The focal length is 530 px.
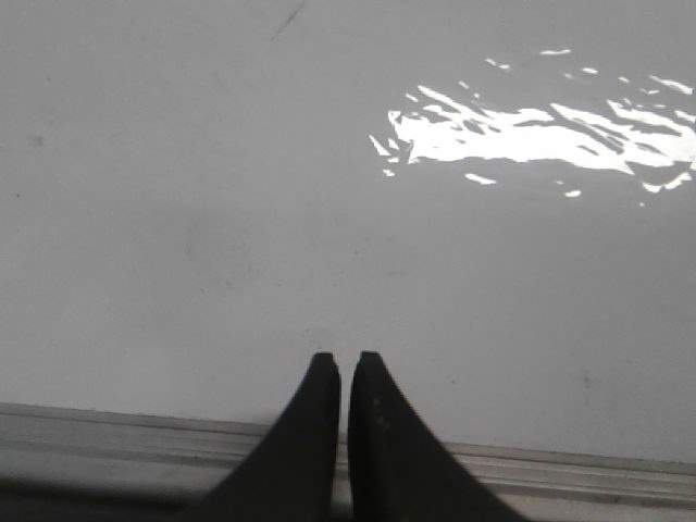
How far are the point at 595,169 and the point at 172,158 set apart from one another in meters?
0.136

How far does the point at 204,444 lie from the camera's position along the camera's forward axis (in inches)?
5.68

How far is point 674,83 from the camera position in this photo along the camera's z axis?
0.584 ft

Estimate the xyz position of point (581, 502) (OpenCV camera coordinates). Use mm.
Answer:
(60, 68, 140)

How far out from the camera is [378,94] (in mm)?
178

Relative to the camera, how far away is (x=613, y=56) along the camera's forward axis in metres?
0.180

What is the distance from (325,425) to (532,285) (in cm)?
10.2

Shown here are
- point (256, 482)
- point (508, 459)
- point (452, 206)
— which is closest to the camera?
point (256, 482)

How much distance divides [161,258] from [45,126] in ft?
0.194

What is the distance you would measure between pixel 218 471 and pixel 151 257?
0.067 metres

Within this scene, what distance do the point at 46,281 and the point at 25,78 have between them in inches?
2.70

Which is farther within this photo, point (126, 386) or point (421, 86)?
point (421, 86)

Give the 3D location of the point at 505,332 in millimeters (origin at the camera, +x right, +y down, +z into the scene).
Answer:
(47, 28, 161)

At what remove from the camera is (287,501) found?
0.210ft

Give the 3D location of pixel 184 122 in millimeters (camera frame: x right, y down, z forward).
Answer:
(-54, -38, 176)

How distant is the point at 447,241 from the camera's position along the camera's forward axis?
0.167 metres

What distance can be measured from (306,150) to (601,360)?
0.111 meters

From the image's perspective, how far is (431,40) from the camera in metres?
0.182

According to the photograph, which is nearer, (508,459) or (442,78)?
(508,459)

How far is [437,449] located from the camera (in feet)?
0.256

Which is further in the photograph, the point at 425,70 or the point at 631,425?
the point at 425,70

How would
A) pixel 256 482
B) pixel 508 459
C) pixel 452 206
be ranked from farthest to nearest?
pixel 452 206
pixel 508 459
pixel 256 482

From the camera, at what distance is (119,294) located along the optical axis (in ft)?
0.539
